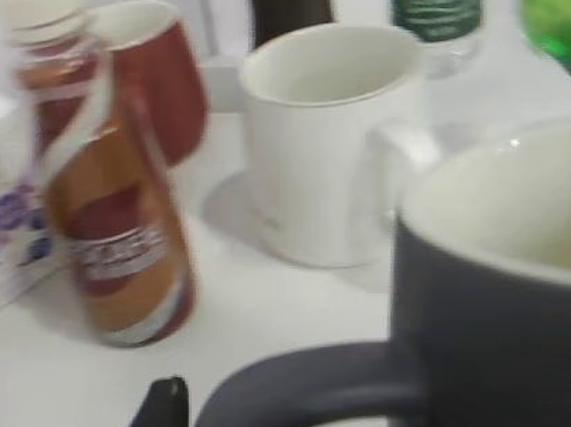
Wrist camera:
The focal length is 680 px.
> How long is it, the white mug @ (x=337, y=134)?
4.8 inches.
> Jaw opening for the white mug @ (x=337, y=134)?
3.2 inches.
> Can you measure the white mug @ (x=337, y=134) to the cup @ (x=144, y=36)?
6.5 inches.
